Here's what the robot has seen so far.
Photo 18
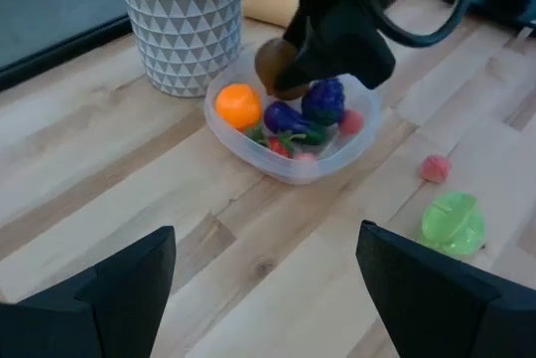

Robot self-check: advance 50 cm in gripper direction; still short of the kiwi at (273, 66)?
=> No.
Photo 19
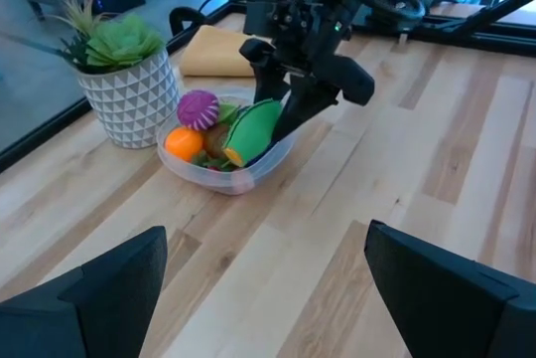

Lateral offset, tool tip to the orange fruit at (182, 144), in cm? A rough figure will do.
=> 8 cm left.
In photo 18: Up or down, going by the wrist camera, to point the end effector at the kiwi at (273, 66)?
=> Up.
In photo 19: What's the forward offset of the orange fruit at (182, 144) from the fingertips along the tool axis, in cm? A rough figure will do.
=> About 31 cm.
